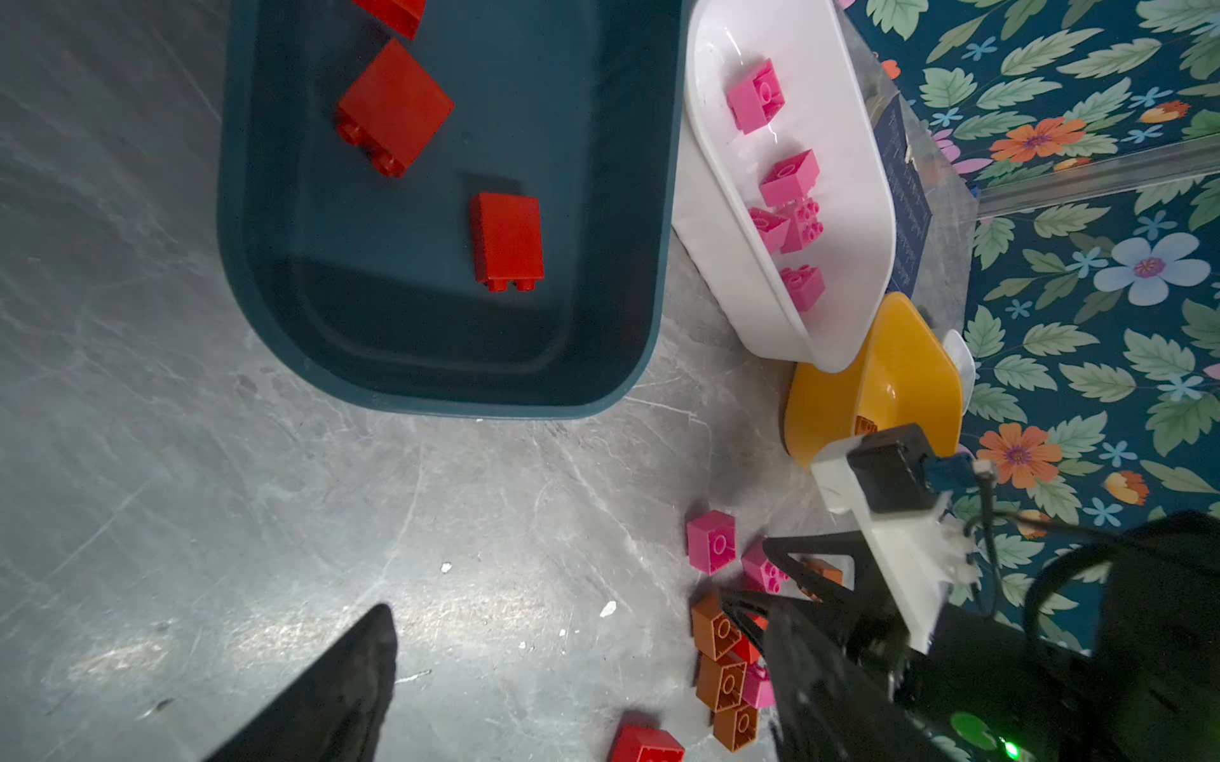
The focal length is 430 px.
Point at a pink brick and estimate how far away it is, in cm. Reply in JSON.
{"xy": [713, 530], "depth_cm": 30.5}
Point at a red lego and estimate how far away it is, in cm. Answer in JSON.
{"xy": [396, 106], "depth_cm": 18.0}
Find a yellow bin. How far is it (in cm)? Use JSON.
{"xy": [900, 385], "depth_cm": 48.4}
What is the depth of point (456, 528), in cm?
22.1
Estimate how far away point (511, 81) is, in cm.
22.2
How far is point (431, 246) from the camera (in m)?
0.204
